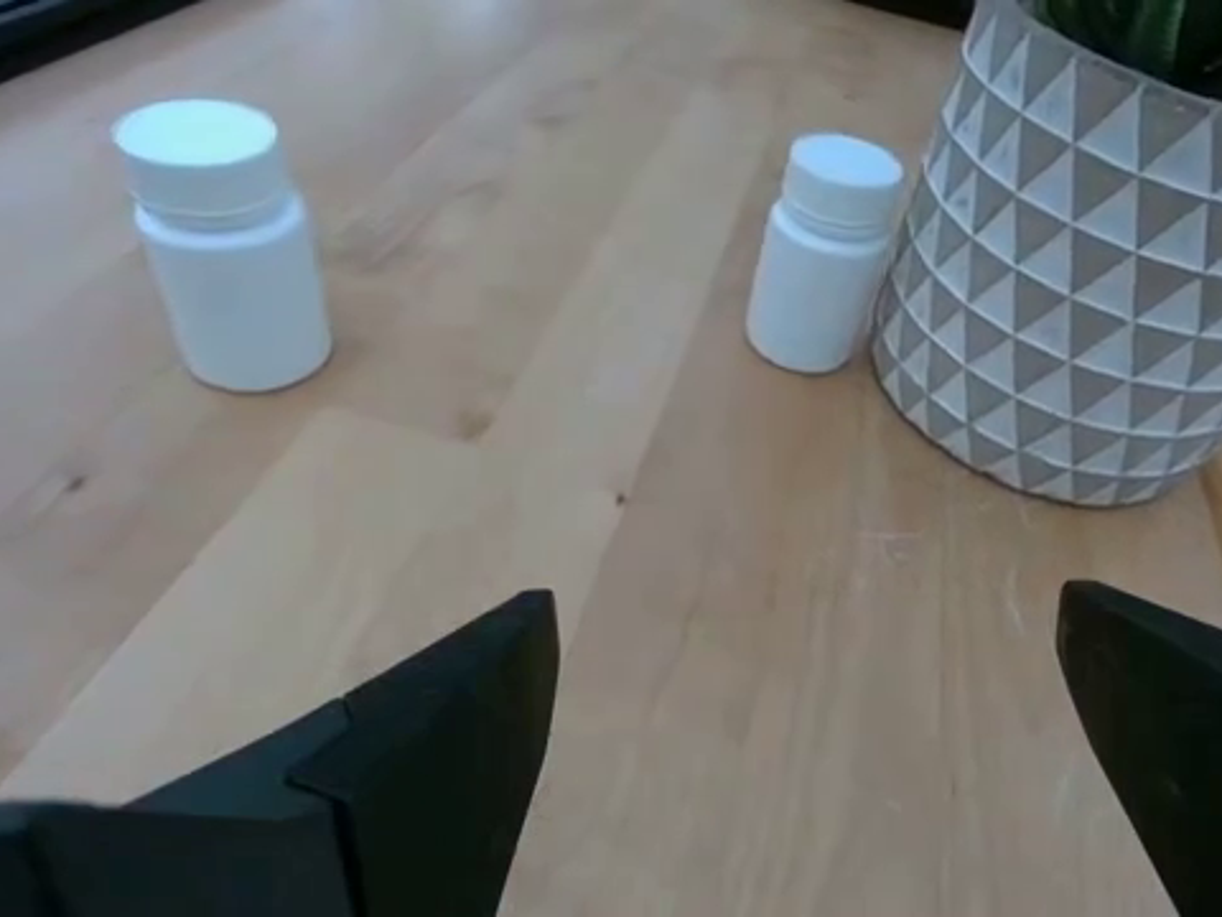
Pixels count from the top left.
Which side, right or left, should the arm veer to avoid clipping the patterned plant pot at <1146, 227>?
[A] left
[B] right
A
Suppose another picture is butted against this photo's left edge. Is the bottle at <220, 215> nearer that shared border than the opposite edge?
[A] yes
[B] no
A
